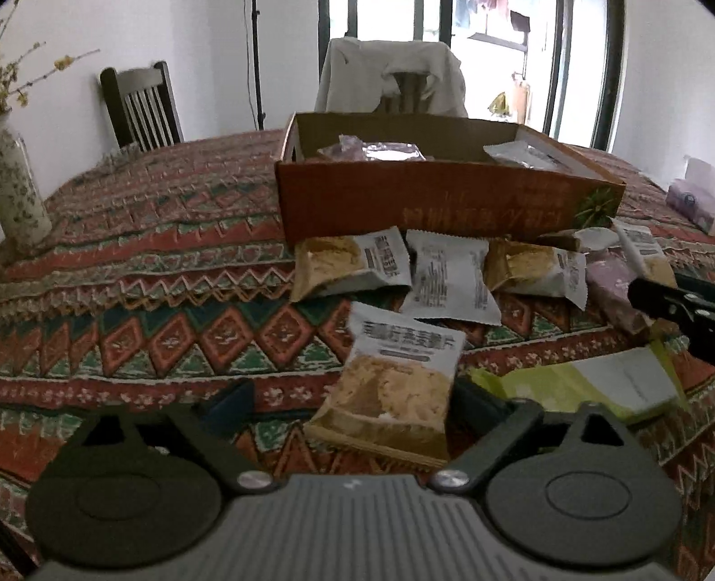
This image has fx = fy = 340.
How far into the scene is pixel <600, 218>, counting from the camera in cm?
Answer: About 27 cm
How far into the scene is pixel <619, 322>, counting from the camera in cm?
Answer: About 19 cm
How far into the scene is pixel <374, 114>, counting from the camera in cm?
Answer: About 40 cm
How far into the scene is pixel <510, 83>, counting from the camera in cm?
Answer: About 312 cm
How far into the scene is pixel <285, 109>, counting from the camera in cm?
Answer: About 166 cm
